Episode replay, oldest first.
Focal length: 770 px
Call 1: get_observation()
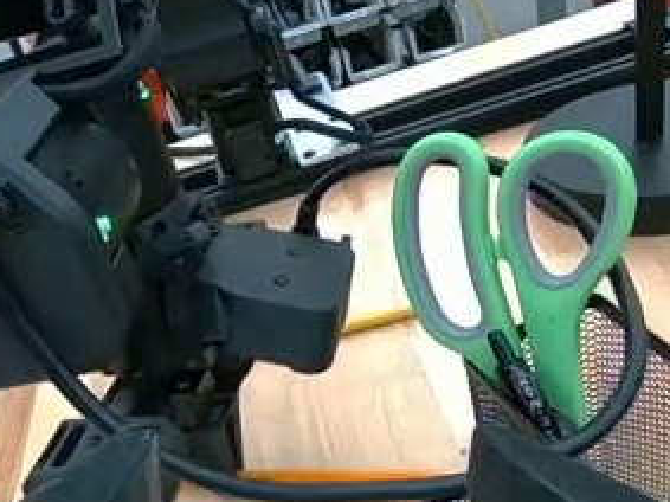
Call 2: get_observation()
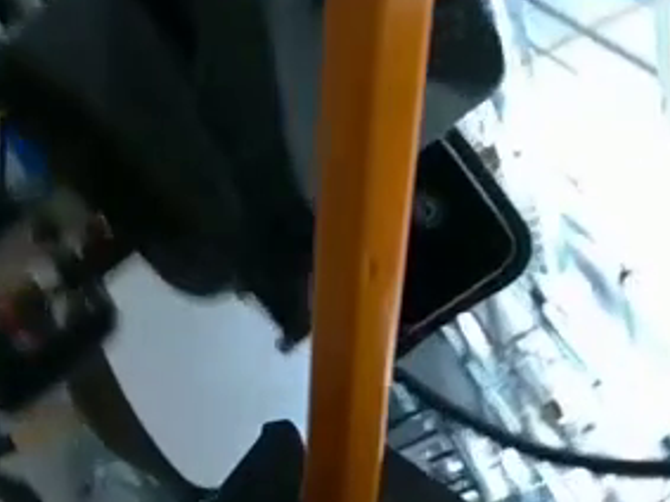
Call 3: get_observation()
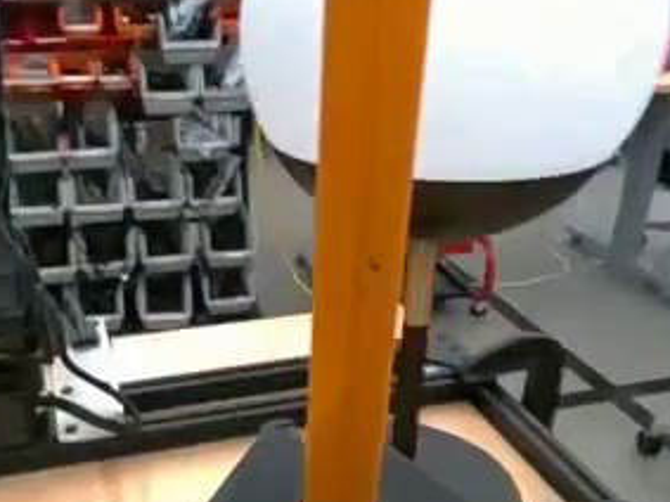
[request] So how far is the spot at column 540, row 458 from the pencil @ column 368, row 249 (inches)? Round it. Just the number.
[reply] 21
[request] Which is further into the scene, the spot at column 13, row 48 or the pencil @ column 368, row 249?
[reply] spot at column 13, row 48
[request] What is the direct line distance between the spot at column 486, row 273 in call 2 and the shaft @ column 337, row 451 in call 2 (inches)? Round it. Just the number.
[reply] 5
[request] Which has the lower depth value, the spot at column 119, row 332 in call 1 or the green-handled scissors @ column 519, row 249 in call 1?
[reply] spot at column 119, row 332 in call 1
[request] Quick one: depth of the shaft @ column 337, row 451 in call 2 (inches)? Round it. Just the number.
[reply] 3
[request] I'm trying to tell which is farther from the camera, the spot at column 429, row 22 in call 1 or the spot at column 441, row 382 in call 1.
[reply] spot at column 429, row 22 in call 1
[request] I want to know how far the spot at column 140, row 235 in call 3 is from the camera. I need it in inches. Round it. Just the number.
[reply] 84
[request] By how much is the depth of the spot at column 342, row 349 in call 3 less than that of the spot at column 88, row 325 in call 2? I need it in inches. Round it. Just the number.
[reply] 4
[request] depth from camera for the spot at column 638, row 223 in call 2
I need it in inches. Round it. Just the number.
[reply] 172
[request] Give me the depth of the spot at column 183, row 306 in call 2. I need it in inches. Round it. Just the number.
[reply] 17
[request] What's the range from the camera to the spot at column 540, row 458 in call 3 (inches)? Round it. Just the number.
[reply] 22
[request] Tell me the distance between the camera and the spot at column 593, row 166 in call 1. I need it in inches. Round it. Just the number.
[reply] 19
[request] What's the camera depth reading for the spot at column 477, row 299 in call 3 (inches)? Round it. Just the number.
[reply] 105
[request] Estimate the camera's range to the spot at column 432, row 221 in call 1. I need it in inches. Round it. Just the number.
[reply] 21
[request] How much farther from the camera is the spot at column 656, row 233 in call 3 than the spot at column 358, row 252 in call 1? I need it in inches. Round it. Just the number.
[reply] 108
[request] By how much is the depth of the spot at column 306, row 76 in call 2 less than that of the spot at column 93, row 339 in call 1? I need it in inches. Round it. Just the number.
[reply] 4
